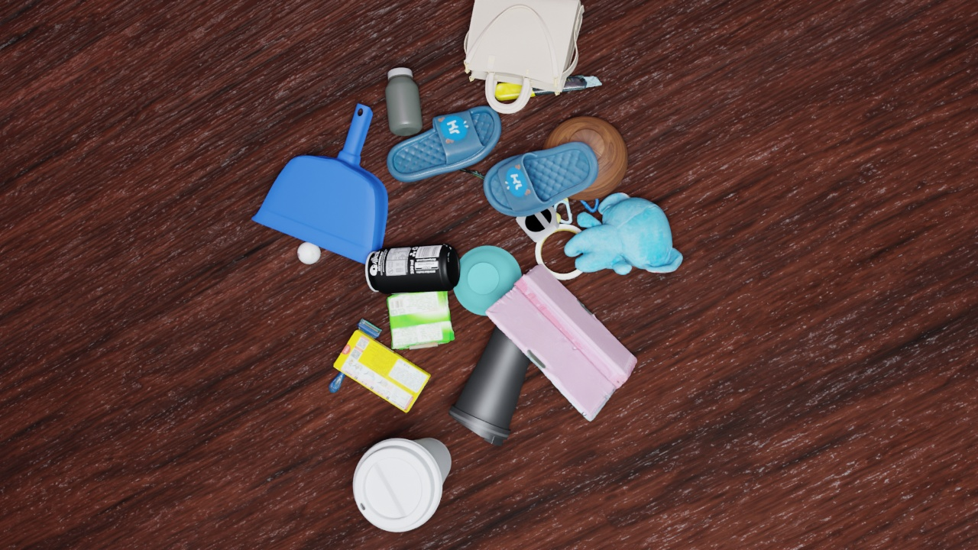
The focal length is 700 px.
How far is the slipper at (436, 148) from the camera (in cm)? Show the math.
Edge pixels: (387, 158), (501, 129)
Actual size parallel to the image plane ≈ 20.2 cm
Apparent size = √((501 - 387)² + (158 - 129)²) = 118 px
Depth = focal length · actual size / apparent size = 700 · 20.2 / 118 = 119.8 cm
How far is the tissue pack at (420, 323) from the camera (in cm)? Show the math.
Edge pixels: (389, 320), (450, 320)
Actual size parallel to the image plane ≈ 10.7 cm
Apparent size = 450 - 389 = 61 px
Depth = focal length · actual size / apparent size = 700 · 10.7 / 61 = 122.8 cm
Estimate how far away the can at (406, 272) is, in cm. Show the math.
Edge pixels: (364, 272), (459, 266)
Actual size parallel to the image plane ≈ 16.2 cm
Apparent size = √((459 - 364)² + (272 - 266)²) = 95 px
Depth = focal length · actual size / apparent size = 700 · 16.2 / 95 = 119.4 cm
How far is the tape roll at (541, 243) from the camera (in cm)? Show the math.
Edge pixels: (560, 224), (559, 280)
Actual size parallel to the image plane ≈ 9.6 cm
Apparent size = √((560 - 559)² + (280 - 224)²) = 56 px
Depth = focal length · actual size / apparent size = 700 · 9.6 / 56 = 120.0 cm
